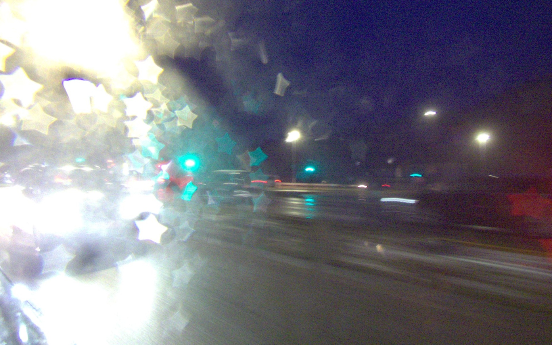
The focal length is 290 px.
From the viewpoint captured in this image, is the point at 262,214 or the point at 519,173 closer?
the point at 519,173

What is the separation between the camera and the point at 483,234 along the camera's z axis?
22.6ft

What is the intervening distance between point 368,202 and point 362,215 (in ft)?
21.3

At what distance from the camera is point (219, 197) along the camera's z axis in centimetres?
1424

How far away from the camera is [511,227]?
655cm

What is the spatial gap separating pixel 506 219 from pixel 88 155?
61.0ft

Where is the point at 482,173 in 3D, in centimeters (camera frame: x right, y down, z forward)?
(519, 5, 706)

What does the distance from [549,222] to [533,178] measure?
959 mm

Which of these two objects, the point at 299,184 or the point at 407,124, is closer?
the point at 407,124

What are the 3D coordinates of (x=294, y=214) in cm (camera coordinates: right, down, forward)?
(84, 153, 1054)

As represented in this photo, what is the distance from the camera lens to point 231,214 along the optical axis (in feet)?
32.3

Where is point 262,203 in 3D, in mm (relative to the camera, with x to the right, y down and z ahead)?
(-475, 1588, 14778)

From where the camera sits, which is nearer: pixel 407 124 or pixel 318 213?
pixel 318 213

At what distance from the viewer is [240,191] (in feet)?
43.4

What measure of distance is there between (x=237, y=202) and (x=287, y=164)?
5.37 meters

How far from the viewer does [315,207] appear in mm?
12712

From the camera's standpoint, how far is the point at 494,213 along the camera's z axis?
6722 millimetres

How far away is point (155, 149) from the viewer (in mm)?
11644

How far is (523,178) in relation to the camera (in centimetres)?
703

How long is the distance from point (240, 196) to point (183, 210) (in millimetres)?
3021

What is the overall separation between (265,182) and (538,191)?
9883 mm

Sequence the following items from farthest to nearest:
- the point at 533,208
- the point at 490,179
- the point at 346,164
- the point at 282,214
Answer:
the point at 346,164 → the point at 282,214 → the point at 490,179 → the point at 533,208

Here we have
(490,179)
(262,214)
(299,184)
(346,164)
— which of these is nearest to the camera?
(490,179)
